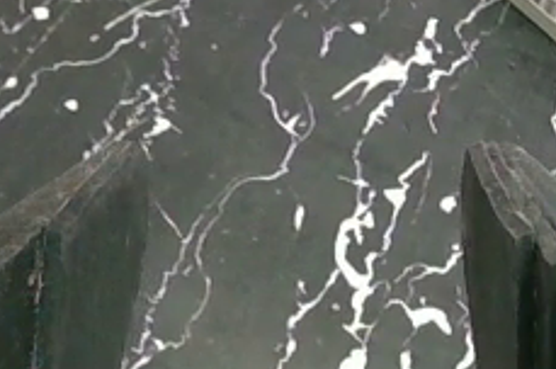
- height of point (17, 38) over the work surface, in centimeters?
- 0.0 cm
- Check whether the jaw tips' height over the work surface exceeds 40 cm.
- no
